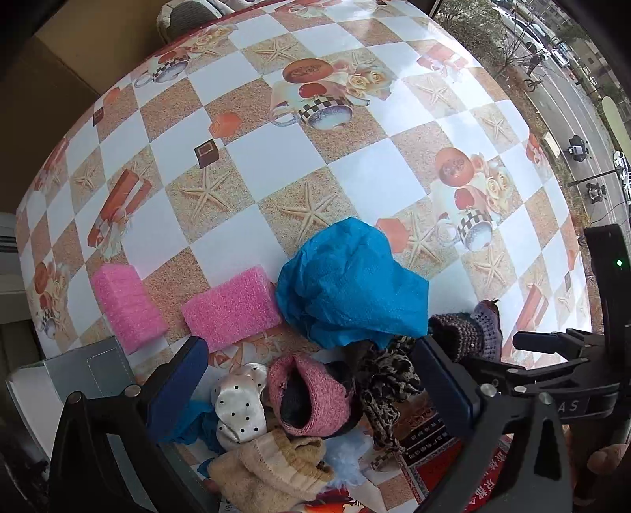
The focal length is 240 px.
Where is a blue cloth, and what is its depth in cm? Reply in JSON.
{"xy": [350, 280], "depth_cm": 12.3}
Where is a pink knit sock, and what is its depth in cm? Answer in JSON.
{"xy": [311, 394], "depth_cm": 12.5}
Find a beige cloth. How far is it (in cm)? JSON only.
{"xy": [272, 469], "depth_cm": 10.3}
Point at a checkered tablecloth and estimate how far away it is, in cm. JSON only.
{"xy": [284, 166], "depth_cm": 18.5}
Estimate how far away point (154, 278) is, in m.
0.181
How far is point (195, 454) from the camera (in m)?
0.180
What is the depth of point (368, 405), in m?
0.124
